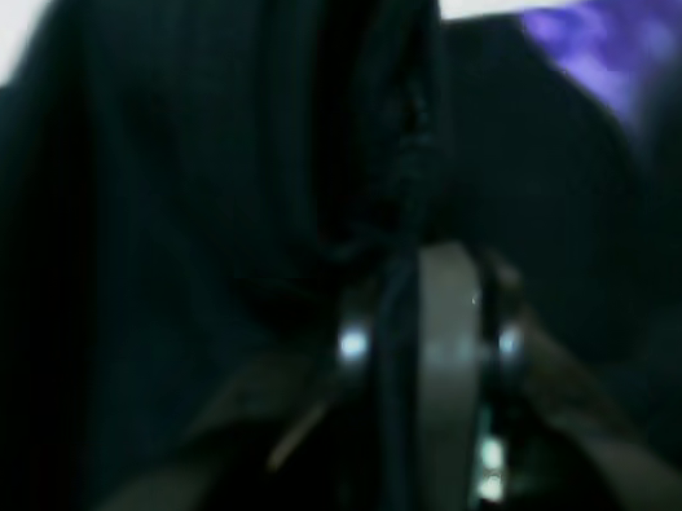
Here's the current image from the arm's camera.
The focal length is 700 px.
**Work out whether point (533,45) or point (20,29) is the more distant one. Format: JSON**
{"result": "point (533,45)"}

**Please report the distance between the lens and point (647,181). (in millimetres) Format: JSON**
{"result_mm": 199}

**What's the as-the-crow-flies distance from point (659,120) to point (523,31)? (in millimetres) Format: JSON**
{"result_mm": 51}

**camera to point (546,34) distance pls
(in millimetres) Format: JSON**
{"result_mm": 198}

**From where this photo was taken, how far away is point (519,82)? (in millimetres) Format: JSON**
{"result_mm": 192}

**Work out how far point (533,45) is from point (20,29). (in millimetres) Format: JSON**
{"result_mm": 125}

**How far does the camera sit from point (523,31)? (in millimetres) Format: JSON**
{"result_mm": 196}

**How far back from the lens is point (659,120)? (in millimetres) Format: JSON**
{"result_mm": 208}

